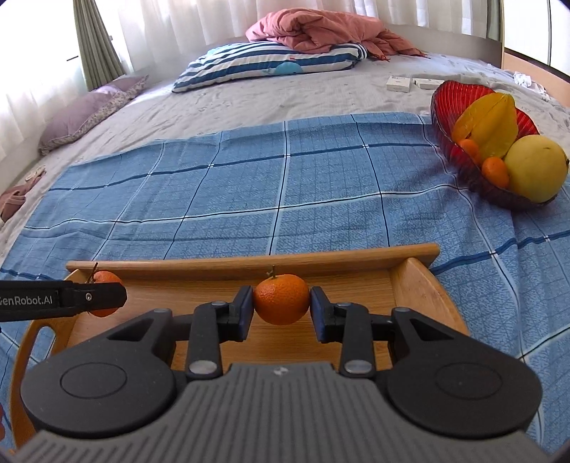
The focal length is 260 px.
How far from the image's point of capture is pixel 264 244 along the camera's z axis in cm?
24.8

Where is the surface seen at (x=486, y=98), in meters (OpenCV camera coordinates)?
(0.262, -0.165, 0.236)

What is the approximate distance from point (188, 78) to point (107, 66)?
30.66 inches

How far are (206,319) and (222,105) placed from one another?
64.7 centimetres

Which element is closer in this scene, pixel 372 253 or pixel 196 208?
pixel 372 253

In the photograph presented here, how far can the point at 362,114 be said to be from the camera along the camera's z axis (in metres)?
0.393

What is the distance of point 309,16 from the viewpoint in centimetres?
65.1

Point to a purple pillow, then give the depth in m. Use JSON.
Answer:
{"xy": [85, 114], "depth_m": 0.883}

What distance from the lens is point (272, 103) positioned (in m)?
0.560

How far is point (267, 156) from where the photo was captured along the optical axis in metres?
0.357

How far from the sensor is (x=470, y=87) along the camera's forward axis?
11.09 inches

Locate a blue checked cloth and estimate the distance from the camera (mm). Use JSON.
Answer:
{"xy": [285, 177], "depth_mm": 316}

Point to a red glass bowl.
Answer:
(459, 95)

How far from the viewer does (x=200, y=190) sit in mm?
324

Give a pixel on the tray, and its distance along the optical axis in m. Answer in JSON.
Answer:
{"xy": [249, 259], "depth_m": 0.207}

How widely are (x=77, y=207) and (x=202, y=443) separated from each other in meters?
0.467

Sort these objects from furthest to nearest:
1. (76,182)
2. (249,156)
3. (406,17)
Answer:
1. (406,17)
2. (76,182)
3. (249,156)

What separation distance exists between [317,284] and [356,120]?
0.960ft

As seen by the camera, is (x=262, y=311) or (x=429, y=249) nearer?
(x=262, y=311)

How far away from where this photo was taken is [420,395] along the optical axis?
0.043 metres

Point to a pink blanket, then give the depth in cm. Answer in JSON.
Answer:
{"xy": [314, 32], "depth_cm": 70.1}

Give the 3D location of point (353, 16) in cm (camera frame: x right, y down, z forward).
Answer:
(28.5, -83.5, 78.5)

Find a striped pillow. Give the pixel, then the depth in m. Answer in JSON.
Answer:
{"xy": [270, 64], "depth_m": 0.757}
